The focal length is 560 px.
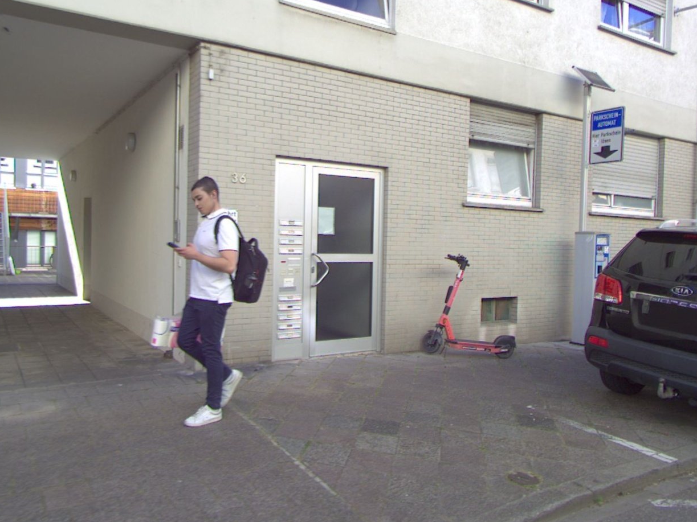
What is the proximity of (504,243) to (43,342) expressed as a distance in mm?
6191

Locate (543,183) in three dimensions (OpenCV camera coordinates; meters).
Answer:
(2.85, -1.11, 8.55)

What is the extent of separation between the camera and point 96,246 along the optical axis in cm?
948

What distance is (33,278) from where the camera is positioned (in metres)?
14.5

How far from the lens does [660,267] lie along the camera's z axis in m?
4.89

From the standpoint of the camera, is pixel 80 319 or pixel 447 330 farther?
pixel 80 319

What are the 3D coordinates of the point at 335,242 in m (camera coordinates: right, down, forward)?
(-0.20, -0.24, 7.87)

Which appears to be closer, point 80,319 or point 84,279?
point 80,319

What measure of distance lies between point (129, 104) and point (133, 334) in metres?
3.03

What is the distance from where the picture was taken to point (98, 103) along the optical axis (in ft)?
26.6

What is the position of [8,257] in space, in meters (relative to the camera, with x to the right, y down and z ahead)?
(-10.84, -0.12, 17.01)

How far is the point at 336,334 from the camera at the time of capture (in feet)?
25.7

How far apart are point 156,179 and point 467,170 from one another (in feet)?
13.9

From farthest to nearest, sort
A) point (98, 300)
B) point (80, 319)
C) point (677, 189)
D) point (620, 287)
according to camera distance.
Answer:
1. point (677, 189)
2. point (98, 300)
3. point (80, 319)
4. point (620, 287)

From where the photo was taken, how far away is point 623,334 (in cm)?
511

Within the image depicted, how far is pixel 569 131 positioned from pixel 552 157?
1.84 ft

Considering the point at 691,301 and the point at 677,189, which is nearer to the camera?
the point at 691,301

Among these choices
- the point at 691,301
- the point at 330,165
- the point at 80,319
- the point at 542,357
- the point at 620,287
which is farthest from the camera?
the point at 80,319

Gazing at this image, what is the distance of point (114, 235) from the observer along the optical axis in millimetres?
8282

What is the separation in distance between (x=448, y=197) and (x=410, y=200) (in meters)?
0.68

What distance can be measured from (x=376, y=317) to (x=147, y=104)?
12.7 ft

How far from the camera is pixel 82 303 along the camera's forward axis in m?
9.94

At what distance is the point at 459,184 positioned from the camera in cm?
758
